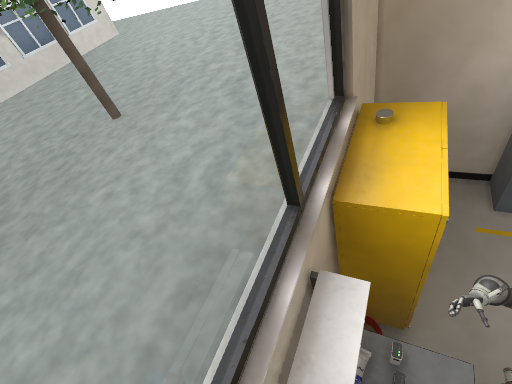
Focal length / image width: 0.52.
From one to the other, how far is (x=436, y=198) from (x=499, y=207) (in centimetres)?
201.6

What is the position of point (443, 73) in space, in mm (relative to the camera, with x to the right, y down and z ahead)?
(1592, -1006, 2341)

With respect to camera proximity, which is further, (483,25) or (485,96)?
(485,96)

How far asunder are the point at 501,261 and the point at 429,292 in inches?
26.36

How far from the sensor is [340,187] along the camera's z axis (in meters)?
1.418

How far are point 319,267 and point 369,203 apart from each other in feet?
1.317

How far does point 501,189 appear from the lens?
251.6 cm

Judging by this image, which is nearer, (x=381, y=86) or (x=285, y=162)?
(x=285, y=162)

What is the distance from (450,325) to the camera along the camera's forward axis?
210.5 centimetres

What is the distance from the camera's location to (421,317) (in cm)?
219.0

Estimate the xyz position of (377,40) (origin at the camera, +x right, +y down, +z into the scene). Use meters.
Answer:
(1.037, -1.293, 2.353)

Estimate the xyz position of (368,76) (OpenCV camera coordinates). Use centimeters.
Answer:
(88.2, -90.5, 216.0)

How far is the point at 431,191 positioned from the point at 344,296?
0.640 m

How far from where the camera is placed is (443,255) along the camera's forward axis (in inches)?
97.51

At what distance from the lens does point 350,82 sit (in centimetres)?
161.6

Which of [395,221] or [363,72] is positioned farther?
[363,72]

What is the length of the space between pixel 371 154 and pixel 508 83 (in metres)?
1.688

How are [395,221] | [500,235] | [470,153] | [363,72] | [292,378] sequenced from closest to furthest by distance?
[292,378]
[395,221]
[363,72]
[500,235]
[470,153]

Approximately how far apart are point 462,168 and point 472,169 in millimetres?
86

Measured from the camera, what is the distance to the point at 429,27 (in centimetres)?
215.1

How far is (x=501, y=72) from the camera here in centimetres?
218.1

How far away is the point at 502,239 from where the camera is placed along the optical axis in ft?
8.008

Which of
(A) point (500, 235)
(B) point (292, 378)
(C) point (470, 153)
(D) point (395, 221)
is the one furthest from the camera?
(C) point (470, 153)
